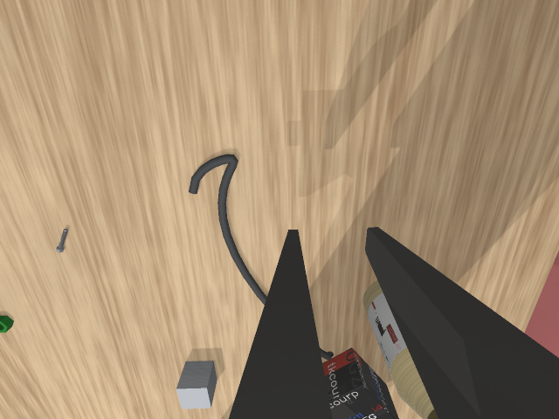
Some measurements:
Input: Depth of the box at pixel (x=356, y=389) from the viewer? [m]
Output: 0.227 metres
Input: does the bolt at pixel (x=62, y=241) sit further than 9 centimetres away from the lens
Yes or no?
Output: yes
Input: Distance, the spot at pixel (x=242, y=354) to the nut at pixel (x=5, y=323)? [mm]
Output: 205 millimetres
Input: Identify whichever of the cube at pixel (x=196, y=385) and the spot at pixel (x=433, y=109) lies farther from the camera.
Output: the cube at pixel (x=196, y=385)
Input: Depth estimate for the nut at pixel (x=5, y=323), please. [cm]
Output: 24.1 centimetres
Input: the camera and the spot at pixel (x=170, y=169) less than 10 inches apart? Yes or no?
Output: yes
